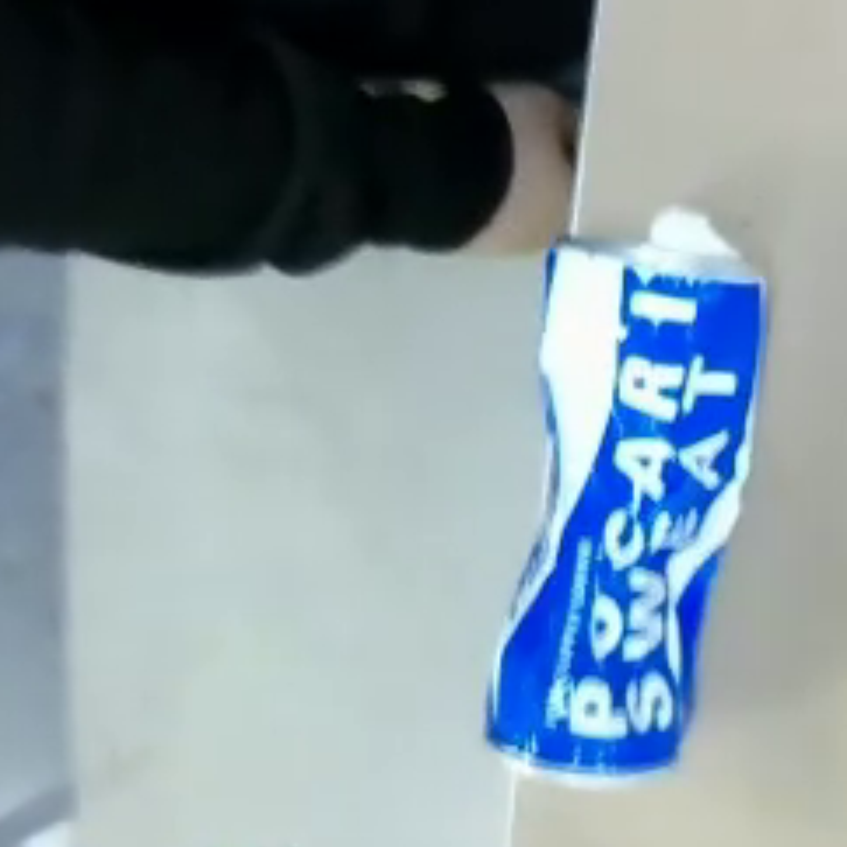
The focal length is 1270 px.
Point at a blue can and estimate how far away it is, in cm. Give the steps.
Pixel: (649, 351)
Opposite edges: (590, 782), (669, 214)
Size in pixels = √((669 - 590)² + (782 - 214)²) = 573 px
Actual size ≈ 13.3 cm
Distance = focal length · actual size / size in pixels = 1270 · 13.3 / 573 = 29.5 cm
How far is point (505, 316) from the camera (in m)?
1.324
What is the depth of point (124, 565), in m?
1.576
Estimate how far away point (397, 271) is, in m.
1.367
